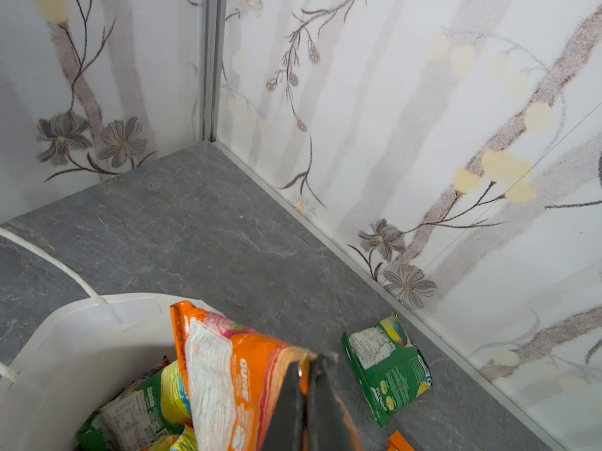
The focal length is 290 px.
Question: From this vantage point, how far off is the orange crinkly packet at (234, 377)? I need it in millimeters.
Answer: 122

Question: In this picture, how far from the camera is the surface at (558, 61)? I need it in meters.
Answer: 0.33

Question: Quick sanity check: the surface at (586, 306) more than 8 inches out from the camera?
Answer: Yes

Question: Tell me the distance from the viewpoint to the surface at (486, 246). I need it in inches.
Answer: 19

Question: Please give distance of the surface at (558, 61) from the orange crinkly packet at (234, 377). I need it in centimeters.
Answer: 45

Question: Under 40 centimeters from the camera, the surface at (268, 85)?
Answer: No

